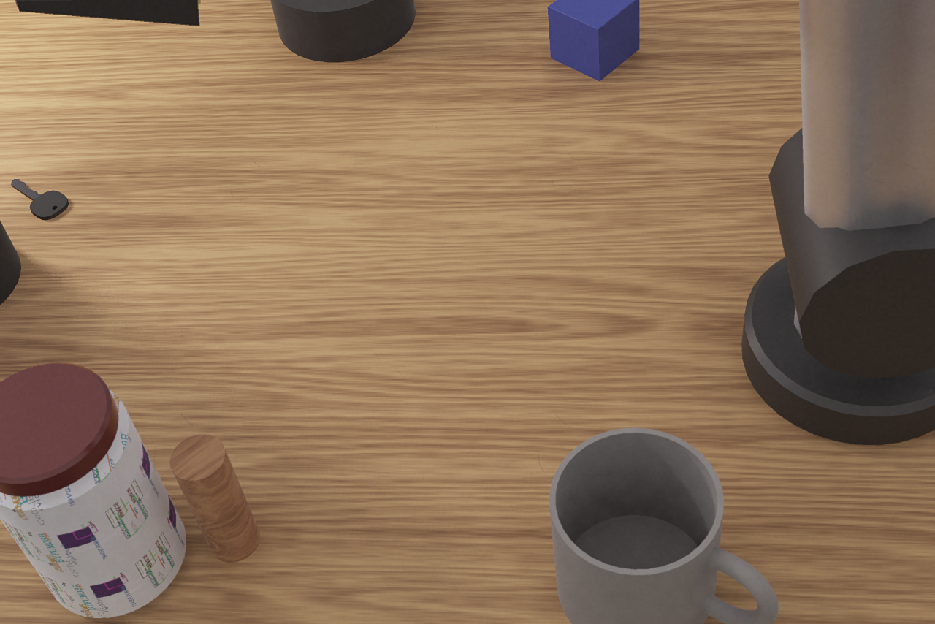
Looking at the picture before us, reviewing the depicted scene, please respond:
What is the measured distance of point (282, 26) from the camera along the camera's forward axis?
3.300 ft

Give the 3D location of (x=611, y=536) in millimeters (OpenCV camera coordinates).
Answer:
(79, 123, 693)

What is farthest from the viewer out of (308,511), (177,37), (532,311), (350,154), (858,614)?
(177,37)

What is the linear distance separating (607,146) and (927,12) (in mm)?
387

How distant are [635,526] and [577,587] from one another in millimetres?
81

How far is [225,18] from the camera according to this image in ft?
3.470

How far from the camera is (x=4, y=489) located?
60.3 cm

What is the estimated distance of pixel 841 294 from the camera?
0.638 meters

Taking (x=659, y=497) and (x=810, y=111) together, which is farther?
(x=659, y=497)

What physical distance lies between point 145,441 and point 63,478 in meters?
0.171

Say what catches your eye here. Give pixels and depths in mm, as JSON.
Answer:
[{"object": "jar", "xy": [84, 492], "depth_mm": 611}, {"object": "block", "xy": [594, 33], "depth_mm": 925}]

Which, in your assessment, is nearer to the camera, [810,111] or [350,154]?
[810,111]

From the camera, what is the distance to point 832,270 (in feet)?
2.073

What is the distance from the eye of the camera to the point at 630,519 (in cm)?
70.0

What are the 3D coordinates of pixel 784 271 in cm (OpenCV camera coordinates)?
(19.1, -2.4, 76.6)

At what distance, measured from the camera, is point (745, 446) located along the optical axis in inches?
28.66

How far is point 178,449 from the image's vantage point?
0.663 m

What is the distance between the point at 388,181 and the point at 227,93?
174 millimetres
